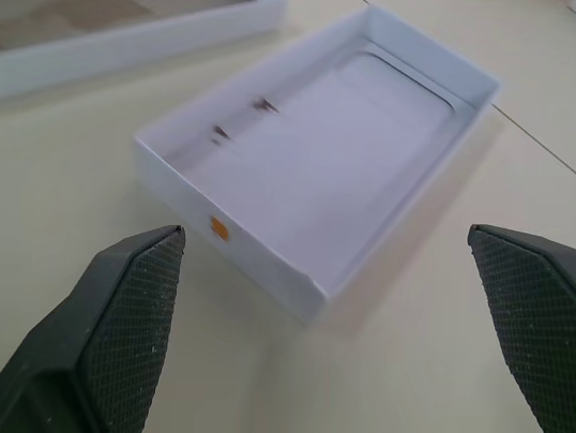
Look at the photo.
Determine whether point (420, 133) is located at a distance greater than 40 cm from the camera.
A) Yes B) No
B) No
how far point (420, 133) from point (222, 118)
A) 27.8 cm B) 11.2 cm C) 17.7 cm
B) 11.2 cm
Need to know the nearer one: point (281, 323) or point (548, 12).
A) point (281, 323) B) point (548, 12)
A) point (281, 323)
Point (328, 125) is how far from the camera?
A) 7.2 cm B) 15.6 cm C) 10.6 cm D) 22.9 cm
D) 22.9 cm
How far does the camera sit from point (222, 118)?
A) 21.3 cm B) 39.4 cm
A) 21.3 cm
Say the depth of point (343, 275).
A) 35.7 cm B) 17.2 cm
B) 17.2 cm
